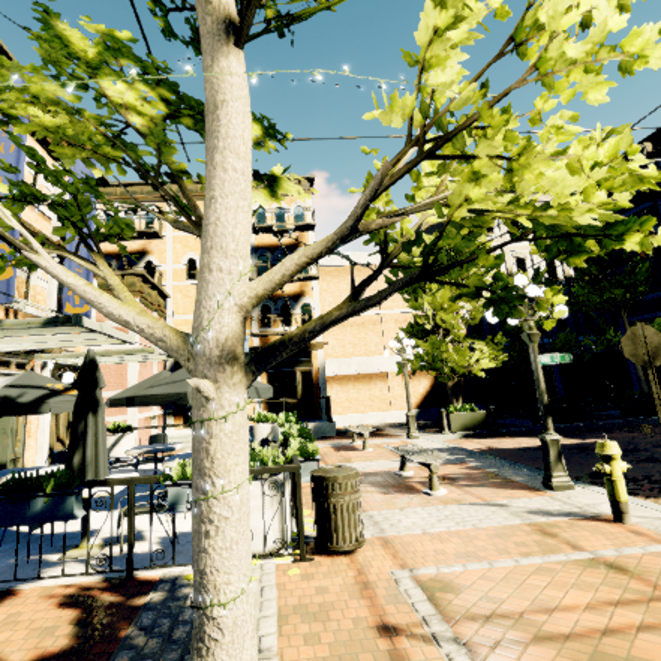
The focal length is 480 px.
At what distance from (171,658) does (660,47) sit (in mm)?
4936

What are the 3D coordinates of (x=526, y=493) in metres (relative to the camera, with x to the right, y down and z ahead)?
(3.21, 2.63, 8.59)

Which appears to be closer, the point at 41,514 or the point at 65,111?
the point at 65,111

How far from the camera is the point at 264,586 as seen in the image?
16.9ft

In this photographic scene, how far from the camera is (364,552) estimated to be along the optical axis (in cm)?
611

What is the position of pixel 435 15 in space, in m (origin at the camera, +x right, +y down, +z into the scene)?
(0.44, -1.31, 1.88)

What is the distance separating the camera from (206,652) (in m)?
2.61

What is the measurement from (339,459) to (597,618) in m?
9.74

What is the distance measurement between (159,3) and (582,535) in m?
7.70

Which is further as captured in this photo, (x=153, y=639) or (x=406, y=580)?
(x=406, y=580)

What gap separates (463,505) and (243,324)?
6.40 m

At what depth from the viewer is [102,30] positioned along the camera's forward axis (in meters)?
3.51

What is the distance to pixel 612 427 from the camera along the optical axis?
18.2 meters

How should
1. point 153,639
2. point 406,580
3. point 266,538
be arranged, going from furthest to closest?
point 266,538, point 406,580, point 153,639

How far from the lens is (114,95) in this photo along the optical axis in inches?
123

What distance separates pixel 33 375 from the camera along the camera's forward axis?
340 inches

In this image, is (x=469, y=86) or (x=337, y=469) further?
(x=337, y=469)

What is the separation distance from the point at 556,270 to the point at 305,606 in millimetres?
28306

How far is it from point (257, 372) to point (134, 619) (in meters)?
3.23

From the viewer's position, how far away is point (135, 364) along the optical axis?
17.1 m

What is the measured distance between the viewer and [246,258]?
8.74 feet

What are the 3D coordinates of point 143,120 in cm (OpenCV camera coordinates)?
(-133, -149, 316)

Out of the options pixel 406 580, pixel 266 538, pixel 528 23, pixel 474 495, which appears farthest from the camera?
pixel 474 495
